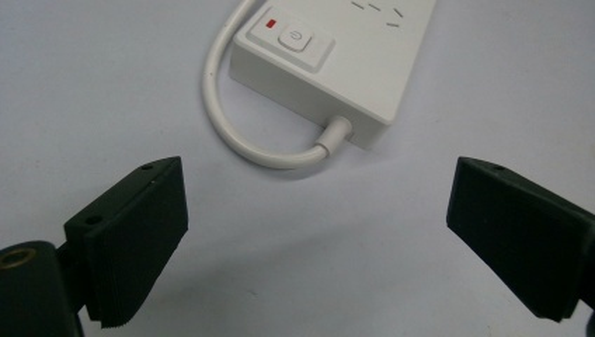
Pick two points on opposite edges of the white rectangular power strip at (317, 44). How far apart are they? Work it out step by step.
True size: about 8.6 cm
Edge pixels: (249, 21), (407, 76)
Size in pixels = sqrt((407 - 249)^2 + (76 - 21)^2) = 167 px
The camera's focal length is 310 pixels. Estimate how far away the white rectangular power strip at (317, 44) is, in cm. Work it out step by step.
Depth = focal length * true size / size in pixels = 310 * 8.6 / 167 = 16.0 cm
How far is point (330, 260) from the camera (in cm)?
13.4
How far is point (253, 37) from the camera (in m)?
0.145
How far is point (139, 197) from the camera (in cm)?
7.0
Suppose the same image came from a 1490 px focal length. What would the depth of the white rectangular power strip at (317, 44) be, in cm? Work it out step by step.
Depth = focal length * true size / size in pixels = 1490 * 8.6 / 167 = 76.7 cm
